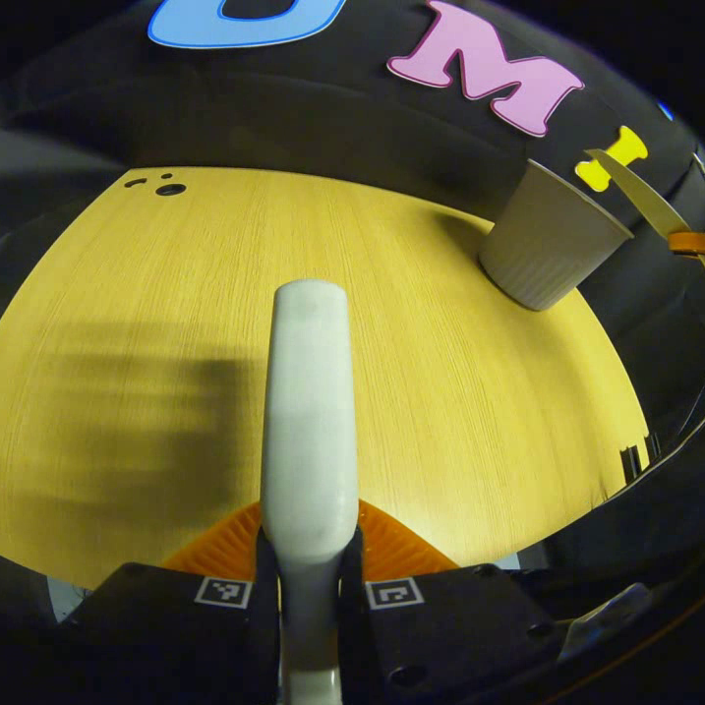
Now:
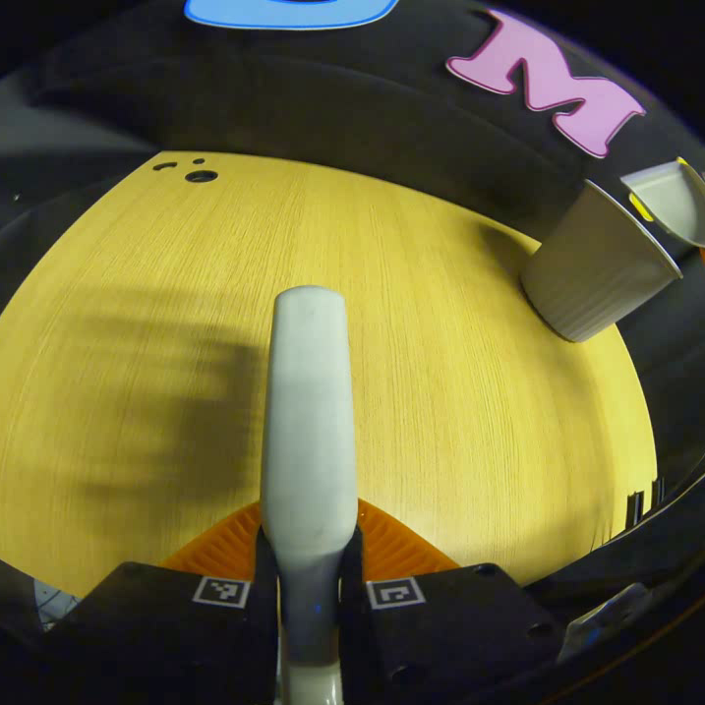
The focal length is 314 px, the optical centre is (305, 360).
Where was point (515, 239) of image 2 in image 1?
[469, 222]
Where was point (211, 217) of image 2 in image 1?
[182, 229]
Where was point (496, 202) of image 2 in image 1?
[446, 189]
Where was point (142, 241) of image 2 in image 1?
[119, 256]
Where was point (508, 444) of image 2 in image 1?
[487, 412]
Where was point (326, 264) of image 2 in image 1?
[293, 263]
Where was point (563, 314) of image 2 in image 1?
[523, 285]
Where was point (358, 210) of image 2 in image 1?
[318, 212]
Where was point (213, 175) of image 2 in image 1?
[182, 188]
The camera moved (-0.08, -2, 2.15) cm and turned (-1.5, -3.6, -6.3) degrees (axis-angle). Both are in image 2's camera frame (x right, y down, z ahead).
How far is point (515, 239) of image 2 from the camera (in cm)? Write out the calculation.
Same point in image 1: (469, 222)
Lens distortion: too large to triangulate
Estimated depth ~ 52.2 cm
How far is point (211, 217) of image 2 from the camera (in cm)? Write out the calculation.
Same point in image 1: (182, 229)
Lens distortion: too large to triangulate
Estimated depth ~ 36.1 cm
